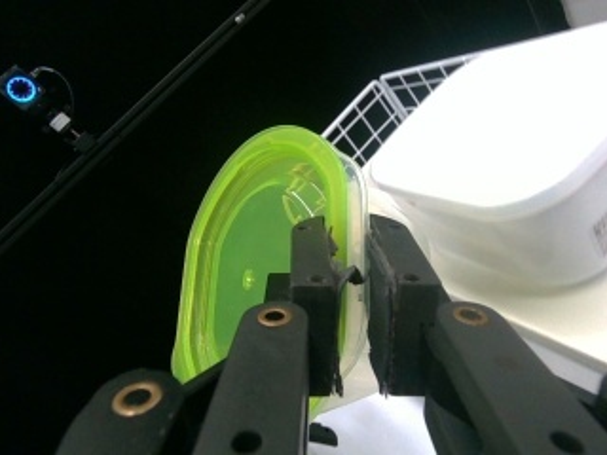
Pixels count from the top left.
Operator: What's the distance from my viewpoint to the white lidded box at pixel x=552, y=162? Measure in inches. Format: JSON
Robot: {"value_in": 6.0}
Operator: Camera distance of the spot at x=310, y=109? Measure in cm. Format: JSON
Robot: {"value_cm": 122.6}
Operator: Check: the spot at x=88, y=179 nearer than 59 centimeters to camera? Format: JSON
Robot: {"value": false}
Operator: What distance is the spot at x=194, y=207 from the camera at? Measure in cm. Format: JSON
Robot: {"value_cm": 115.9}
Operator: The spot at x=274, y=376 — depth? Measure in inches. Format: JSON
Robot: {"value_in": 2.4}
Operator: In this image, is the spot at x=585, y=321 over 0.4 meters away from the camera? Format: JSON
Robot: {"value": false}
